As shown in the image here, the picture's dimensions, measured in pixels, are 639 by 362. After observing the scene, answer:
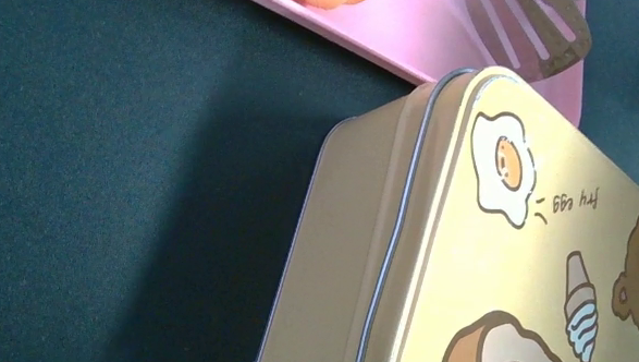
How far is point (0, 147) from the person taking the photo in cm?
11.8

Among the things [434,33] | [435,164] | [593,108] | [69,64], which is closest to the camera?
[435,164]

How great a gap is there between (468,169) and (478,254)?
0.020 meters

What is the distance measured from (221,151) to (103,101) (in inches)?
1.34

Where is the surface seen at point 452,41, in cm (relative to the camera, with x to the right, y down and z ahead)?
(5.7, -6.0, 19.8)

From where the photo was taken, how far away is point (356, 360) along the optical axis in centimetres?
9.7

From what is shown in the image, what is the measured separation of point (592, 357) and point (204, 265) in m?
0.122

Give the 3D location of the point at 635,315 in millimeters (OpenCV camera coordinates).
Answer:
(113, 48, 155)

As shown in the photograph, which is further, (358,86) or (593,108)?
(593,108)

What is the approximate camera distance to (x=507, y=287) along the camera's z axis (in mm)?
113

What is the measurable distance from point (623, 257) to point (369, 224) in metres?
0.103

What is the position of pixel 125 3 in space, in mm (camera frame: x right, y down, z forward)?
(-54, -49, 136)

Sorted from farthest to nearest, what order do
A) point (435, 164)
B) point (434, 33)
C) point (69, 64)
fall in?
point (434, 33) → point (69, 64) → point (435, 164)

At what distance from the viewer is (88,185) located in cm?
12.7

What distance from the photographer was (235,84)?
0.151 metres

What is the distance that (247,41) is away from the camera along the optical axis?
15.4cm

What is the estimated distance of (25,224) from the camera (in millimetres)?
119

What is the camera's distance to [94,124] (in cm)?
12.9

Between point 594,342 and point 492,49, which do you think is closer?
point 594,342

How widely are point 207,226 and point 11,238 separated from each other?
0.047 meters

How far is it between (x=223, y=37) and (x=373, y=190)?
0.072 metres

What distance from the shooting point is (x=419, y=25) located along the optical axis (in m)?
0.189
